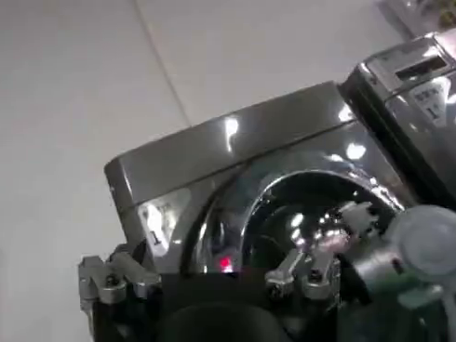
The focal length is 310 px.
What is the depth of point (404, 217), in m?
0.40
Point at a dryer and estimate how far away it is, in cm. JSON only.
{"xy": [232, 191], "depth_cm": 68.5}
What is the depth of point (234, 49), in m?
1.87
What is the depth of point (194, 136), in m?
0.75
